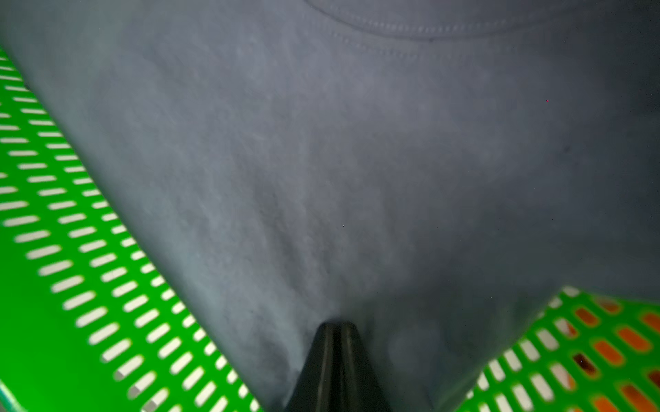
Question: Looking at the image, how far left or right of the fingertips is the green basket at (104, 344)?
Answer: left: 87 millimeters

